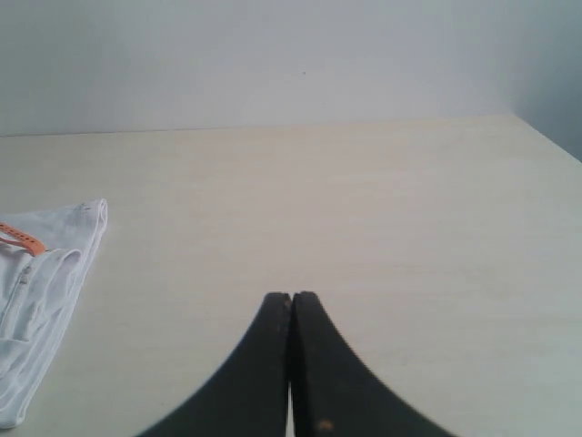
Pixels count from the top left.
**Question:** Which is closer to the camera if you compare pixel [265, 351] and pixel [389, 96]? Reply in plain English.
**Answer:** In this photo, of pixel [265, 351] and pixel [389, 96], the one closer to the camera is pixel [265, 351].

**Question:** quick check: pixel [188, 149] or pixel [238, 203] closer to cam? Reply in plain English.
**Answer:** Of pixel [188, 149] and pixel [238, 203], the lower depth value goes to pixel [238, 203].

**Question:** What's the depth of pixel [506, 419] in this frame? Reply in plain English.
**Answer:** From the viewpoint of this photo, pixel [506, 419] is 29.0 cm away.

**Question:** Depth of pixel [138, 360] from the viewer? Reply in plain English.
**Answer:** The distance between the camera and pixel [138, 360] comes out to 32.4 cm.

